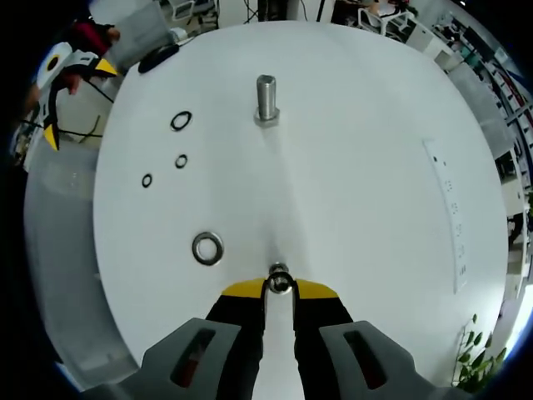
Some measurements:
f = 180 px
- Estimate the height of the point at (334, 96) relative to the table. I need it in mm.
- about 0 millimetres
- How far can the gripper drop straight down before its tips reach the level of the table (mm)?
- about 44 millimetres
